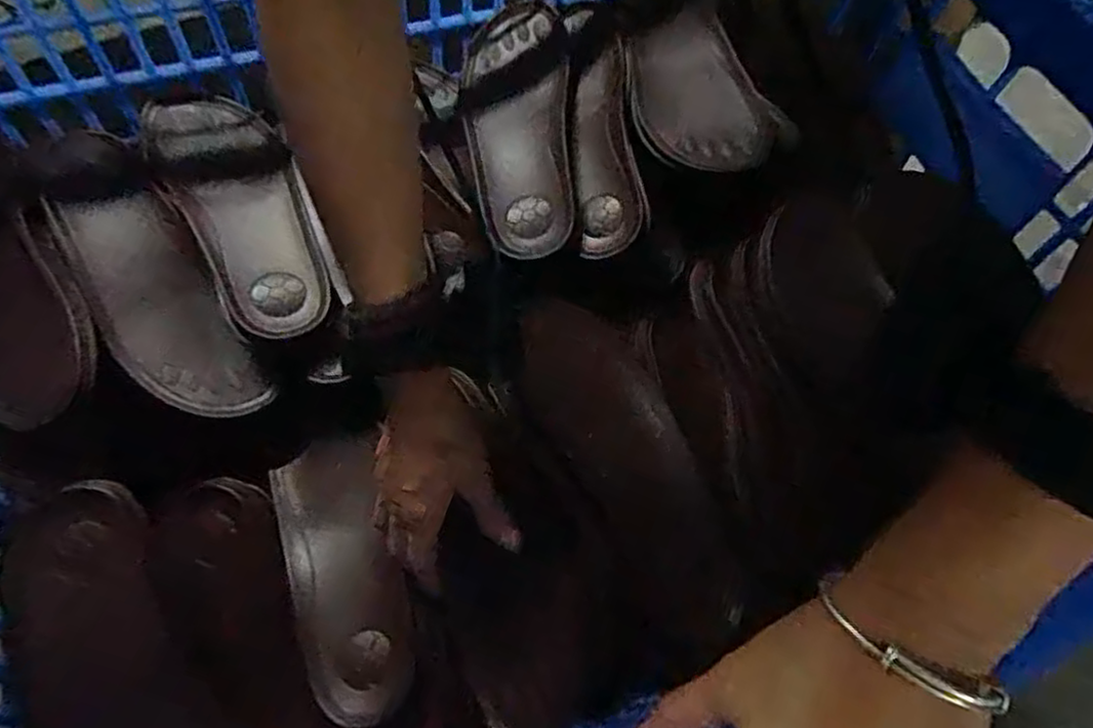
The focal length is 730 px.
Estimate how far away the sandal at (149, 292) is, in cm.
55.8
